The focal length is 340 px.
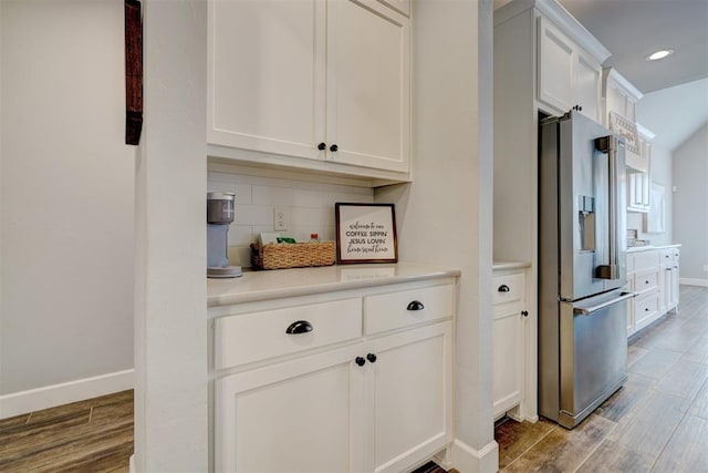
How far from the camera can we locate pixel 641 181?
15.0 feet

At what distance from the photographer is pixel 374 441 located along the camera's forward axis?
1.28 metres

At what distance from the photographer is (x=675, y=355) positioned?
9.59 ft

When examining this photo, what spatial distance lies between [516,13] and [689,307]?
5.10 meters

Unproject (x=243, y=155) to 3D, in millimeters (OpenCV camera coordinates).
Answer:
(-432, -317, 1321)

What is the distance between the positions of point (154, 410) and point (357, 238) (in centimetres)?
119

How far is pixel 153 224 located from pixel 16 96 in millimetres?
1979

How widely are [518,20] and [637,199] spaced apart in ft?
12.6

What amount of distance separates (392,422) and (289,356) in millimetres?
566

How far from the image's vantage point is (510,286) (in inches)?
71.9

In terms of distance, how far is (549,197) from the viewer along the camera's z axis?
6.31 ft

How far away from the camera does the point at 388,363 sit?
1.32 meters

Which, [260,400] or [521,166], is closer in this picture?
[260,400]

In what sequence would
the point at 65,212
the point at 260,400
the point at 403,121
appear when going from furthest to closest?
the point at 65,212 → the point at 403,121 → the point at 260,400

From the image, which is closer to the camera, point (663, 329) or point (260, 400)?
point (260, 400)

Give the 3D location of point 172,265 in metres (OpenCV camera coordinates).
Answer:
(-0.45, 0.07, 0.83)

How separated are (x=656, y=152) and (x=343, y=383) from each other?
7568mm

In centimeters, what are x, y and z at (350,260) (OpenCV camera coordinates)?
(-2, 13, 178)

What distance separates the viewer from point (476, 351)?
1481 millimetres

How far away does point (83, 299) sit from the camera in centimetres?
212

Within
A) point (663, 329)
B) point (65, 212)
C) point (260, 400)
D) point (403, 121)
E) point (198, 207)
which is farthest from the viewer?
point (663, 329)

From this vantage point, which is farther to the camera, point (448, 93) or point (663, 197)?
point (663, 197)

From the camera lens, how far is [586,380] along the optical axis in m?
1.94
